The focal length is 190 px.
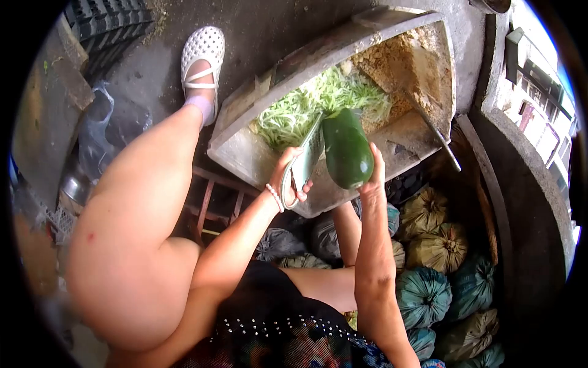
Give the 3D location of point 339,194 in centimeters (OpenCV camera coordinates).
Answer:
(11.6, 4.3, 51.5)

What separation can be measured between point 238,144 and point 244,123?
0.115m

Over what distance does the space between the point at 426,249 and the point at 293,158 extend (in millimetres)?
814

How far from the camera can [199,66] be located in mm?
280

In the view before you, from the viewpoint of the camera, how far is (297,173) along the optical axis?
37.8 cm

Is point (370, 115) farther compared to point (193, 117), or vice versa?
point (370, 115)

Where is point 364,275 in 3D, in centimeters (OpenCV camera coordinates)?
(12.8, 18.5, 30.9)

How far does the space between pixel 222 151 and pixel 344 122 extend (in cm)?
25.6

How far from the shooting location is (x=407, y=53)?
1.090ft

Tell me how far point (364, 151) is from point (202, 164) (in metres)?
0.462

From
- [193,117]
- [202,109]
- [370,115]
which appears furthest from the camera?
[370,115]

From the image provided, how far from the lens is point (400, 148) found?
0.471 m

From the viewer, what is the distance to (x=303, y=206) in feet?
1.725

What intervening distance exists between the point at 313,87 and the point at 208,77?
0.222 m

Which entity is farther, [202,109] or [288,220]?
[288,220]

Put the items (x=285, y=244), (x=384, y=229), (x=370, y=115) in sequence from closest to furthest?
(x=384, y=229)
(x=370, y=115)
(x=285, y=244)

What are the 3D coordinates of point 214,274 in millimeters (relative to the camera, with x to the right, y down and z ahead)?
(-118, 136, 223)

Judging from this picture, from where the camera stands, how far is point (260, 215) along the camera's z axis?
0.306 metres

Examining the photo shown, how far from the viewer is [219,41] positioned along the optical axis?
0.873 ft

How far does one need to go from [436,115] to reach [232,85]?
0.528 m

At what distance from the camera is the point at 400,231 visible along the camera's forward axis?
0.910 meters

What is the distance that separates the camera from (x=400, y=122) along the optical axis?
509mm

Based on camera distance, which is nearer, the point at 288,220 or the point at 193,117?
the point at 193,117
